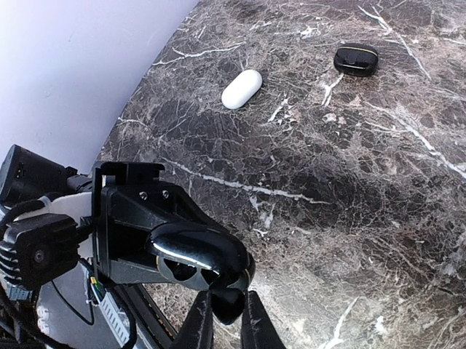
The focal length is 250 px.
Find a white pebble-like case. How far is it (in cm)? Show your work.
Position in the image: (246, 83)
Endpoints: (224, 106), (258, 72)
Size in pixels = sqrt((258 - 224)^2 + (106 - 72)^2) = 48 px
Real size: about 6.7 cm
Distance = focal length * real size / size in pixels = 250 * 6.7 / 48 = 34.9 cm
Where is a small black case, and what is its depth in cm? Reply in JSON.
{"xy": [357, 59], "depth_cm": 23.7}
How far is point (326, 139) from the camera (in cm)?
25.6
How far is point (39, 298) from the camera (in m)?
0.60
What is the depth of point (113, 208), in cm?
15.1
